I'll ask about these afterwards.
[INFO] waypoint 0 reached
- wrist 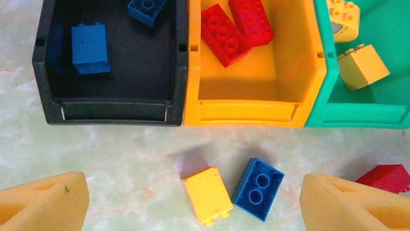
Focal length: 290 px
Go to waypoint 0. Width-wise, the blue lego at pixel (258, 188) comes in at 4cm.
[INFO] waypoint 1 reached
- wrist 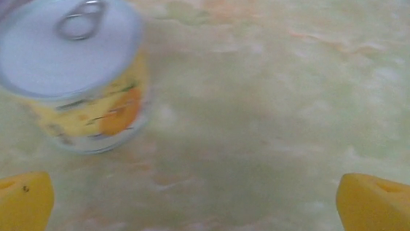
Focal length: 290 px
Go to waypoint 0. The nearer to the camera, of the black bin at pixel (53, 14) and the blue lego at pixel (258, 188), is the black bin.
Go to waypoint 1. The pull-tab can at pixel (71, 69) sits 13cm from the camera.
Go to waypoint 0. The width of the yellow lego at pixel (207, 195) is 3cm.
